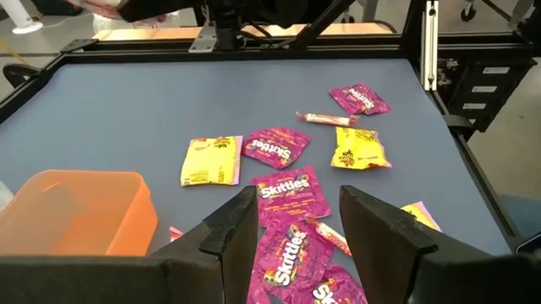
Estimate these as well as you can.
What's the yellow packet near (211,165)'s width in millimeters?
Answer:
~75 millimeters
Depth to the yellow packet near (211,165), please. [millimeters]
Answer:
~356 millimeters
